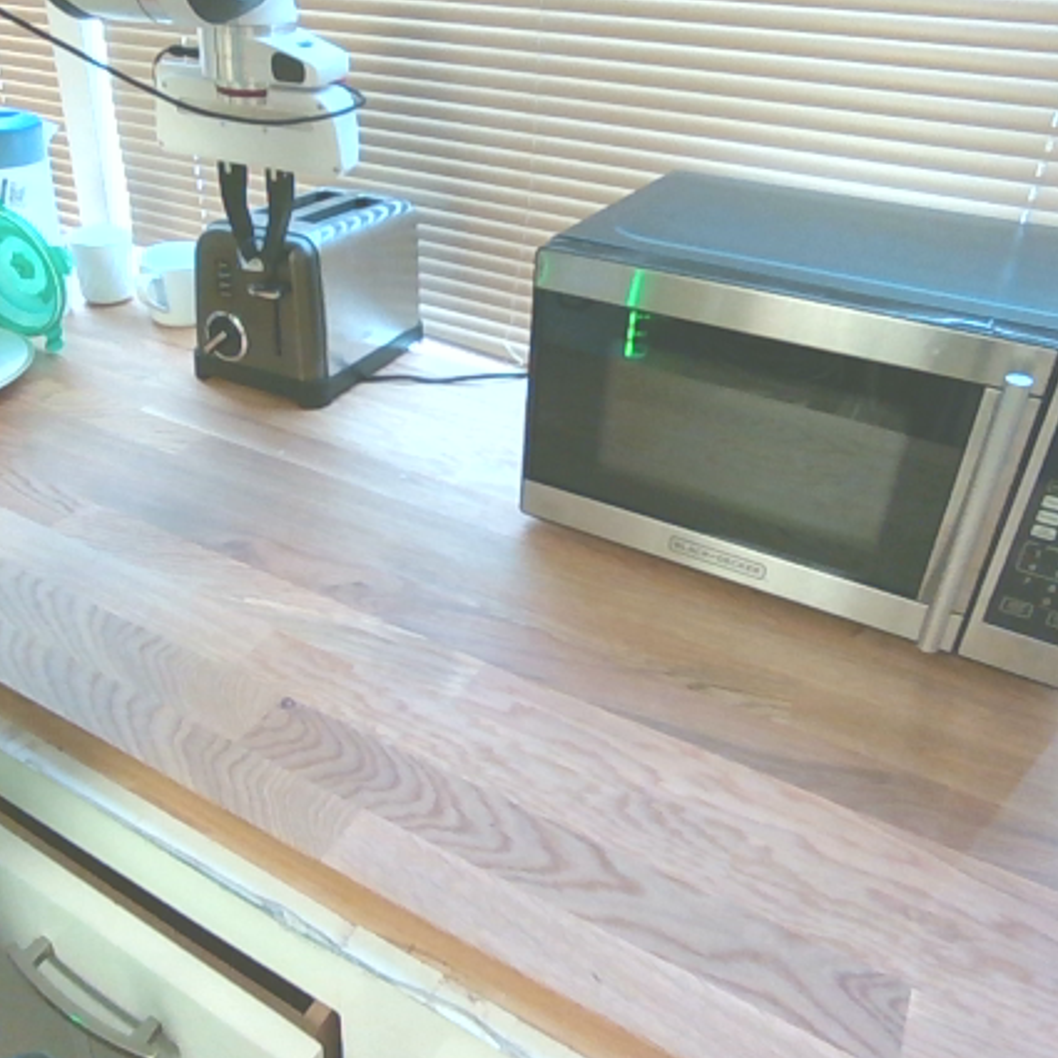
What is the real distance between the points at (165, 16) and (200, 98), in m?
0.138
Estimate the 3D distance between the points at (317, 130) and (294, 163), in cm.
3.9
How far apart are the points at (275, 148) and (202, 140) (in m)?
0.078
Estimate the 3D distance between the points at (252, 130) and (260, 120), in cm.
1.3
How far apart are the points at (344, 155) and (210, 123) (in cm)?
13.8
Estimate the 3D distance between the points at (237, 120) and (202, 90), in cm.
4.1
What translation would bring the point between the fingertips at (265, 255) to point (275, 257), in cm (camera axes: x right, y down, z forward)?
1.2, 0.6, -1.7
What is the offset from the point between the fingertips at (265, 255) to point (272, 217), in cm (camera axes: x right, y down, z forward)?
1.3, -2.7, -3.8
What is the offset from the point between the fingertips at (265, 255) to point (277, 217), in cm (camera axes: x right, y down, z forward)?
1.8, -2.6, -4.0
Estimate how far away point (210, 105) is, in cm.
89.0
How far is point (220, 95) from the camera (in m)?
0.881
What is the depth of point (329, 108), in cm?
83.3
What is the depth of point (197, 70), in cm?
87.8
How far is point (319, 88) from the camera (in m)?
0.831
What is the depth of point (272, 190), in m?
0.912
